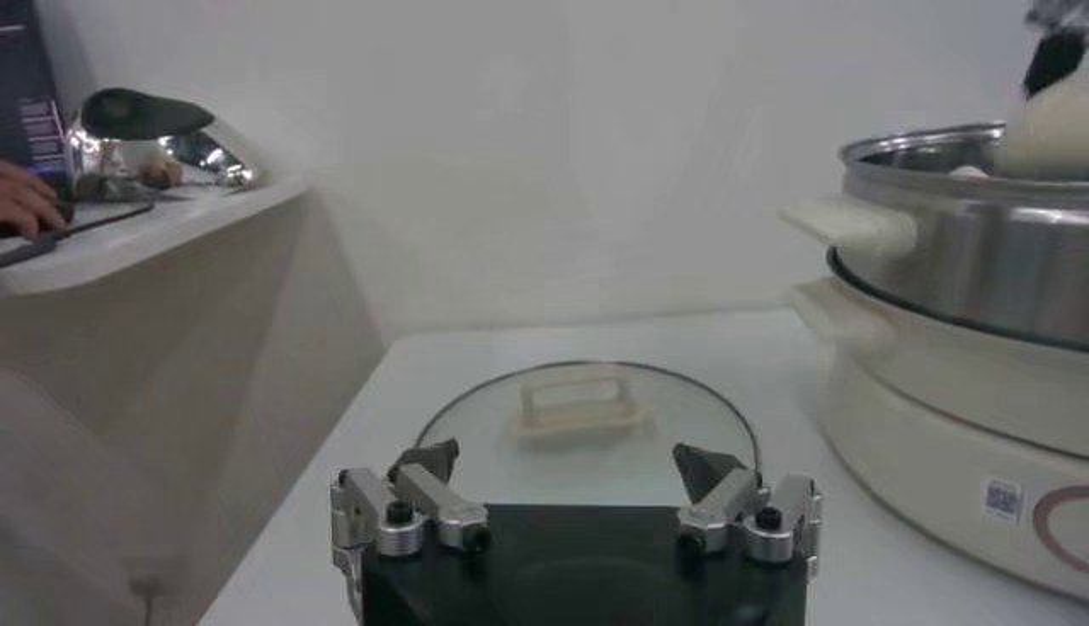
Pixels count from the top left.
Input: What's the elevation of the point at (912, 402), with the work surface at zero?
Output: 3.4 inches
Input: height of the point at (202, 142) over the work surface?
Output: 9.9 inches
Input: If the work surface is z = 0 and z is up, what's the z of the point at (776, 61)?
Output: 10.7 inches
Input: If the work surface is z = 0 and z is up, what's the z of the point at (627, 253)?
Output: 3.1 inches
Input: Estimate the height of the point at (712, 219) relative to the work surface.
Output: 4.4 inches
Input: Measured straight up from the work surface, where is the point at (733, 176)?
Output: 6.2 inches
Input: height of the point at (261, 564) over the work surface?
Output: 0.0 inches
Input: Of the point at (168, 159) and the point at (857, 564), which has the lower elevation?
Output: the point at (857, 564)
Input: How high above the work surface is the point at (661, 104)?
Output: 9.5 inches
